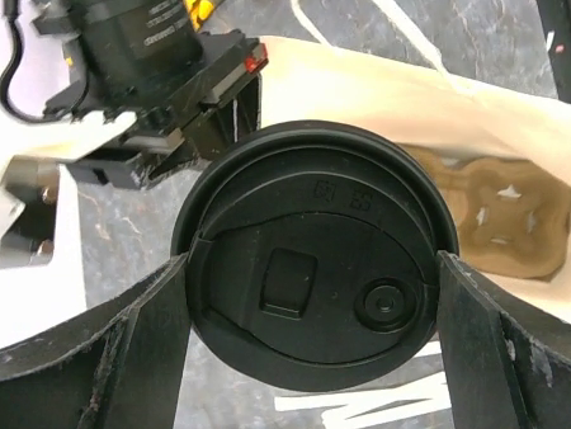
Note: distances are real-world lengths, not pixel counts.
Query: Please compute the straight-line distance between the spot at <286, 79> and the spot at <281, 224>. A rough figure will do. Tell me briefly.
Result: Straight line: 16 cm.
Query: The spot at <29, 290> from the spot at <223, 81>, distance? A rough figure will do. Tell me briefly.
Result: Best guess: 64 cm.
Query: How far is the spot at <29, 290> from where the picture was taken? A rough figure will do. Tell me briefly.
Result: The depth is 74 cm.
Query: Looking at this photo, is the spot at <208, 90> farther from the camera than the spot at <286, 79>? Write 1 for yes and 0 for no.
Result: 0
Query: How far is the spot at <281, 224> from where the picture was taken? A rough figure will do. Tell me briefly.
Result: That's 14 cm.
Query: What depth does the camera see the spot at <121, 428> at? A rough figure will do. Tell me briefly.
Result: I'd estimate 9 cm.
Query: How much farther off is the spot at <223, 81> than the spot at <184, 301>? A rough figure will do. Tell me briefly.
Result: By about 10 cm.
